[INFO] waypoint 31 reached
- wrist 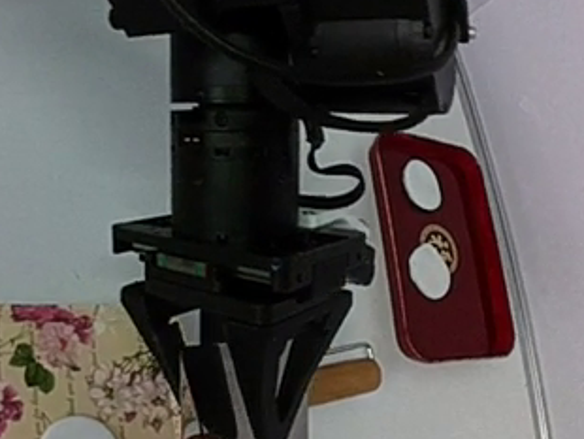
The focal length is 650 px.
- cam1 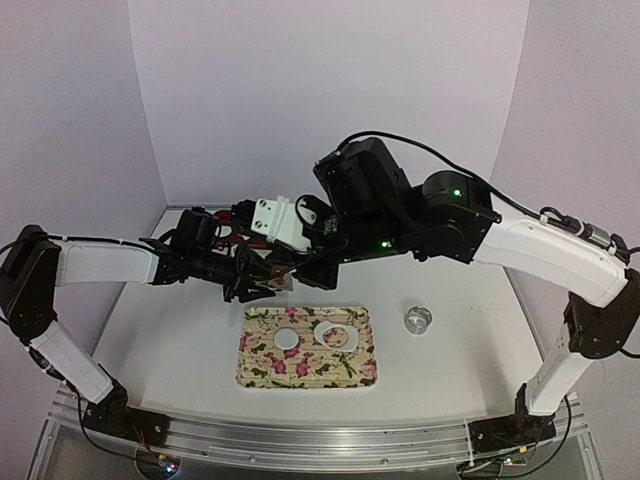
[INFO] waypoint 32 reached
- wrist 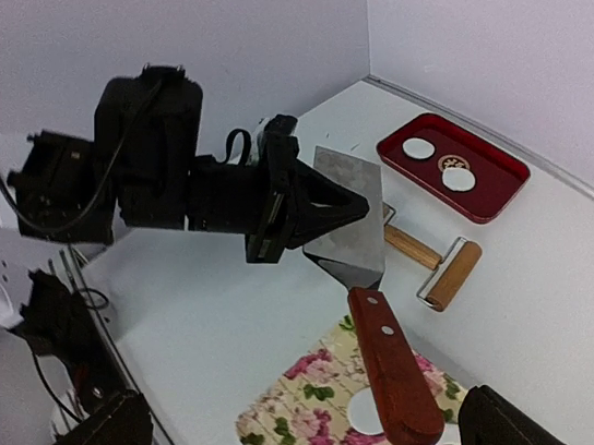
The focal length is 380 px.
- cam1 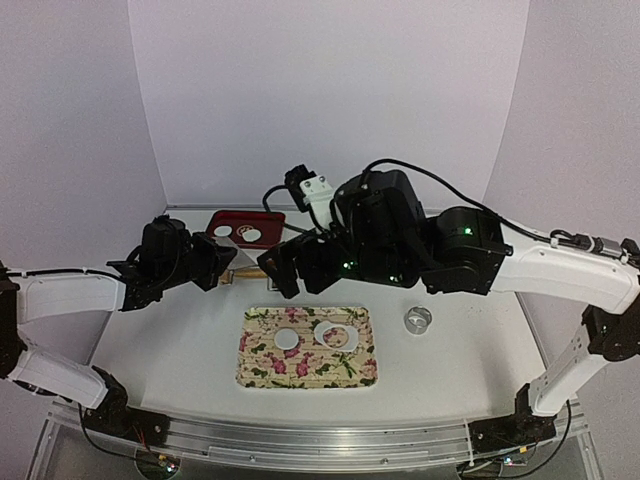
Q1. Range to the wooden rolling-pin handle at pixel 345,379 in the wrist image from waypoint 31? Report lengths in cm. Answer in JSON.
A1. {"estimate_cm": 50.9}

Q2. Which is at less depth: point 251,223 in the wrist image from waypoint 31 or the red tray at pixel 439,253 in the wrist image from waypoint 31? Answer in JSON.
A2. {"estimate": "point 251,223 in the wrist image from waypoint 31"}

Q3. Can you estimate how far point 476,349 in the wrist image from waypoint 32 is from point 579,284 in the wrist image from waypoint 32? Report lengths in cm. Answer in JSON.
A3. {"estimate_cm": 19.3}

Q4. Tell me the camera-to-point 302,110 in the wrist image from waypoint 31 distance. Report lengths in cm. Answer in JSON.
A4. {"estimate_cm": 24.1}

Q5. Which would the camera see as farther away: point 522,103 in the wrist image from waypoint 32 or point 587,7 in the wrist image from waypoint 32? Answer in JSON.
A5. {"estimate": "point 522,103 in the wrist image from waypoint 32"}

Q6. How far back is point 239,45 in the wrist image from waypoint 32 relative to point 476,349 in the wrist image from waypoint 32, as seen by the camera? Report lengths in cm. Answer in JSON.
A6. {"estimate_cm": 18.7}

